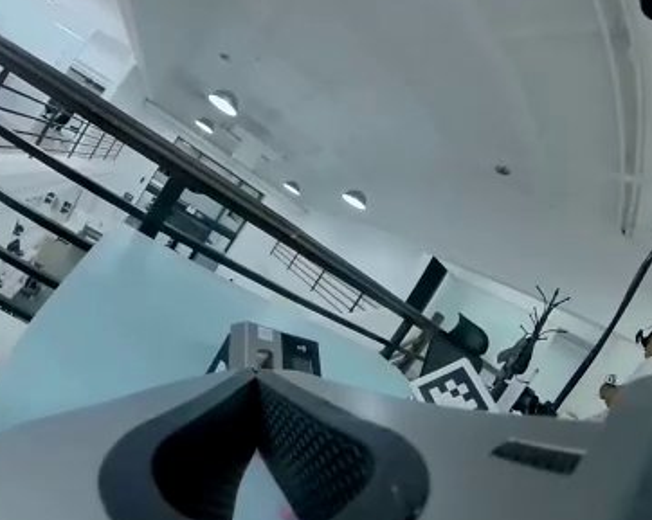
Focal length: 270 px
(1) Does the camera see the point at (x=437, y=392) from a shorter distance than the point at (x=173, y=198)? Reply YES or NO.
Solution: YES
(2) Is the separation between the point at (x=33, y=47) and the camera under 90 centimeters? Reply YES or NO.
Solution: NO
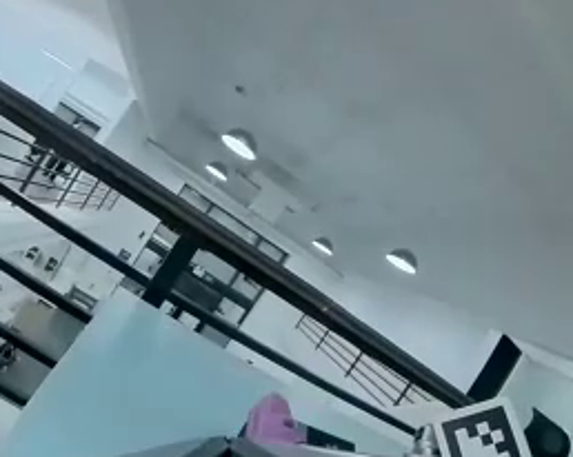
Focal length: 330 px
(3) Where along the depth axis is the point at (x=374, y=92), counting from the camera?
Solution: around 348.4 centimeters
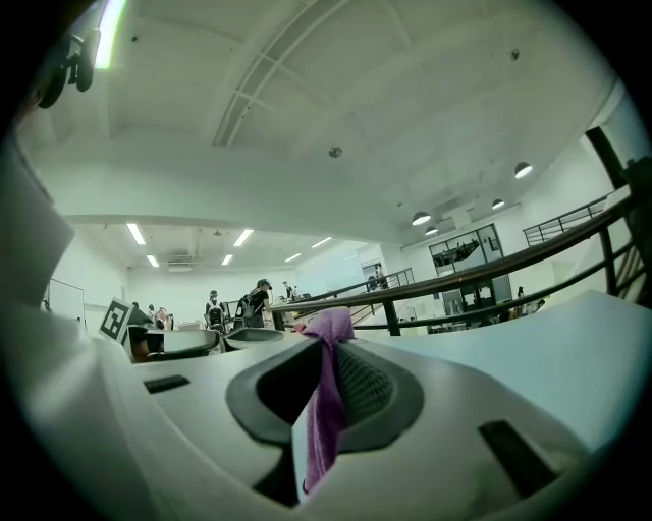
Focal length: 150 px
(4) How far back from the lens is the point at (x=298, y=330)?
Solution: around 147.2 centimeters
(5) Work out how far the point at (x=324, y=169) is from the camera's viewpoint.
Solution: around 290.9 centimeters
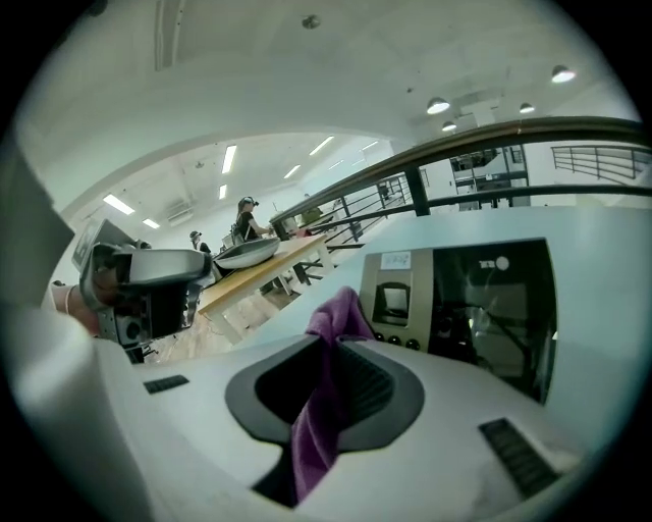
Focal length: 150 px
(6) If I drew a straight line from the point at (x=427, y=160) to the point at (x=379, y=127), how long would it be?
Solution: around 385.2 centimeters
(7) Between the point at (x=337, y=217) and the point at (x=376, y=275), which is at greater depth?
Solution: the point at (x=337, y=217)
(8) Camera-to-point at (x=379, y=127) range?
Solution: around 298.6 centimeters
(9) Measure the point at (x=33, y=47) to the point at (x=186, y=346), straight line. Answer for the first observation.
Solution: around 556.3 centimeters
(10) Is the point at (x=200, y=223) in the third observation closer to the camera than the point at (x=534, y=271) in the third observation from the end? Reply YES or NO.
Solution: YES
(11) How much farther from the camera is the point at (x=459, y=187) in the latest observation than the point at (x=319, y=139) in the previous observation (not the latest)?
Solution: 263.3 centimeters
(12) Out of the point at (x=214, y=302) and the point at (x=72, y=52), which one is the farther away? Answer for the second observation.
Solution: the point at (x=214, y=302)
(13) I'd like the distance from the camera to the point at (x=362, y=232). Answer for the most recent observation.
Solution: around 313.4 centimeters
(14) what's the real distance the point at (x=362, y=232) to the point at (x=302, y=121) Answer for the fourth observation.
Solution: around 228.1 centimeters
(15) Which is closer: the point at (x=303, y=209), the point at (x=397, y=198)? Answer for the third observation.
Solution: the point at (x=303, y=209)
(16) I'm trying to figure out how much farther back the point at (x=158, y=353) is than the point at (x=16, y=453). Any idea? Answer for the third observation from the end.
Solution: around 36.9 centimeters
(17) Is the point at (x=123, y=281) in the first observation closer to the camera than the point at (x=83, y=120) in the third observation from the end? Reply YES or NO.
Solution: YES
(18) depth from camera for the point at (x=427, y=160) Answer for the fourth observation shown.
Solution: around 48.2 centimeters
